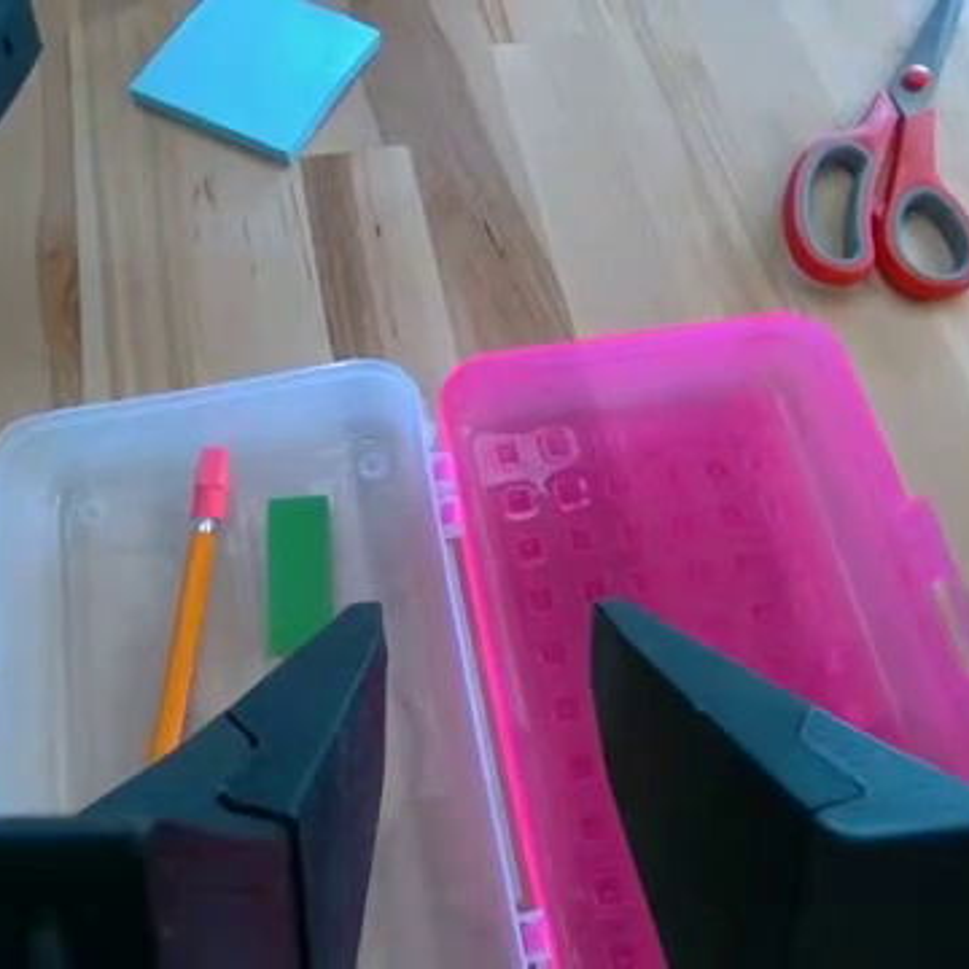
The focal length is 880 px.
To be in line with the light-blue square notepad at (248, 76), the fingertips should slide 7.9 centimetres to the left.
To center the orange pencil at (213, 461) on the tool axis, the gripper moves 7.6 centimetres to the left and 3.6 centimetres down.
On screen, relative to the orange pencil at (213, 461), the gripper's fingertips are lower.
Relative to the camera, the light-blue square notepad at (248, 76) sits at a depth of 35.7 centimetres.
